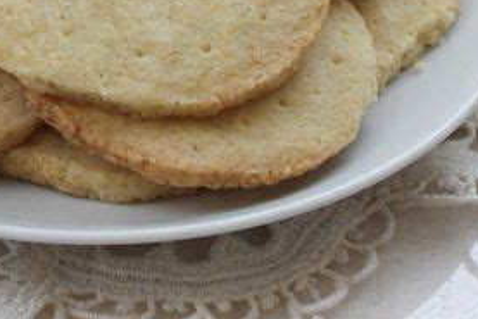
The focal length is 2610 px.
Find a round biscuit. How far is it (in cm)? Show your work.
Pixel: (244, 128)
Endpoints: (68, 138), (375, 90)
Apparent size = √((375 - 68)² + (138 - 90)²) = 311 px
Physical size ≈ 6.0 cm
Distance = focal length · physical size / apparent size = 2610 · 6.0 / 311 = 50.4 cm
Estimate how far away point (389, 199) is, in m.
0.53
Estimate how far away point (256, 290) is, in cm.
51.1
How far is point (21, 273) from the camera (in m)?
0.51
